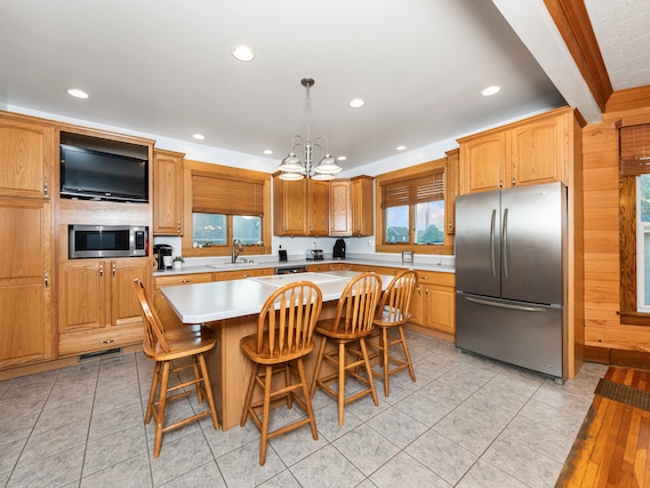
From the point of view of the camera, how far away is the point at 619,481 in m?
1.53

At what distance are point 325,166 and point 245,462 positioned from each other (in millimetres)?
2134

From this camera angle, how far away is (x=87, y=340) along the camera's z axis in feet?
9.09

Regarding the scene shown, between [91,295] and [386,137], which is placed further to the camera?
[386,137]

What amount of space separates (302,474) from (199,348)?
2.98 ft

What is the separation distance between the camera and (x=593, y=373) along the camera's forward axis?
8.99 ft

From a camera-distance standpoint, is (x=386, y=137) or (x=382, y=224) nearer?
(x=386, y=137)

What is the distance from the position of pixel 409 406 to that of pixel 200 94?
3.26m

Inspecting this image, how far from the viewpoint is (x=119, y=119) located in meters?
3.16

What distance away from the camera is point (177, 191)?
356 cm

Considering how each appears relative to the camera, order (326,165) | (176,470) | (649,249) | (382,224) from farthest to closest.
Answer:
1. (382,224)
2. (649,249)
3. (326,165)
4. (176,470)

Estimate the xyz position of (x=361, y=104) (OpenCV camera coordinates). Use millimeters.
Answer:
(371, -1444, 2921)

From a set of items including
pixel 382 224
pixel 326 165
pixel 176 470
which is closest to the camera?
pixel 176 470

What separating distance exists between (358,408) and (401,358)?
42.8 inches

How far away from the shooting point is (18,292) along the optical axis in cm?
247

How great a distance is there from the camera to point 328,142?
159 inches

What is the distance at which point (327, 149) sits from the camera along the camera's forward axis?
4023 millimetres

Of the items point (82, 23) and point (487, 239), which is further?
point (487, 239)

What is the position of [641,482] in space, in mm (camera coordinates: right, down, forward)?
(1629, 1232, 1518)

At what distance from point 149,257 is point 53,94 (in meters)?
1.78

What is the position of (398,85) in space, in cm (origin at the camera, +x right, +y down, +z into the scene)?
(65, -144, 257)

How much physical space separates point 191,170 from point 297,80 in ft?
7.30

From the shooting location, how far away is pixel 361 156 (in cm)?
473
